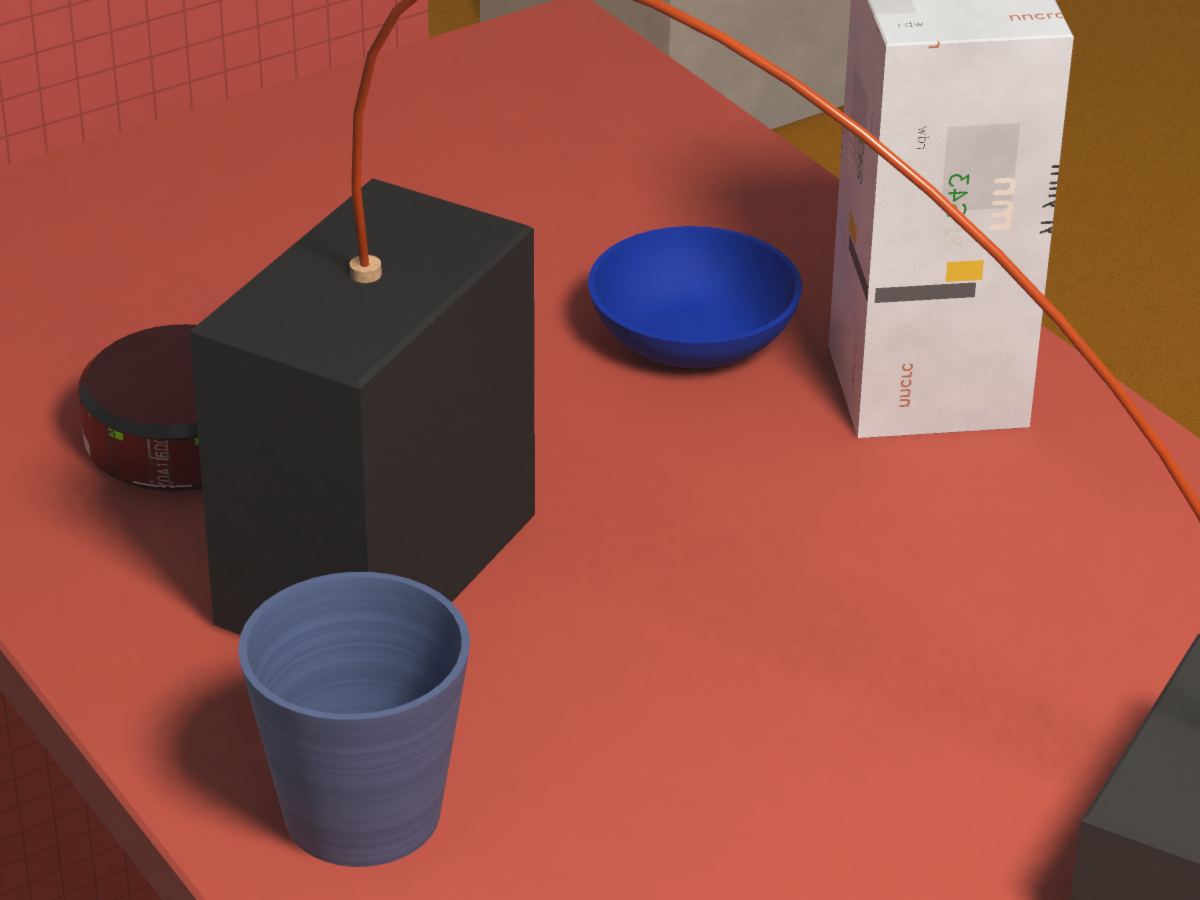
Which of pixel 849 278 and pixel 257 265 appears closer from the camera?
pixel 849 278

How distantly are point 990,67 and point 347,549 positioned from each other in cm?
33.0

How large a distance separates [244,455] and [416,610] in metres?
0.10

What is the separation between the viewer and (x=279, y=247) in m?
1.49

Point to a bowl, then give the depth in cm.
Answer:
[694, 294], 144.7 cm

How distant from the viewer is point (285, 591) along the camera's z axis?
1.14m

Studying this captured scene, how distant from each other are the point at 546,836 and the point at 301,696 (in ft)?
0.35

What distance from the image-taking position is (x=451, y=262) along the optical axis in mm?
1205

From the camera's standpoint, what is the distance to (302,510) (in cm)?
118.9

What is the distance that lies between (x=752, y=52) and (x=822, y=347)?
0.42 meters

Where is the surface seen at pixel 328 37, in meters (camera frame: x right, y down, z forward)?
(-0.163, -0.248, 1.858)

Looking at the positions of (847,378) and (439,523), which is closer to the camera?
(439,523)

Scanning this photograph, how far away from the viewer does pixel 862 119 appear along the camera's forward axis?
4.288 feet

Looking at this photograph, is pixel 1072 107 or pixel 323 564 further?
pixel 1072 107

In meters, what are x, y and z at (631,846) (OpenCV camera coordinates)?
(0.012, 0.148, 1.153)

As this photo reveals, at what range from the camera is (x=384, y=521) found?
118.9 cm

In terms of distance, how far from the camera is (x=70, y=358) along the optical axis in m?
1.41

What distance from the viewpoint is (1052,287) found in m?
3.10
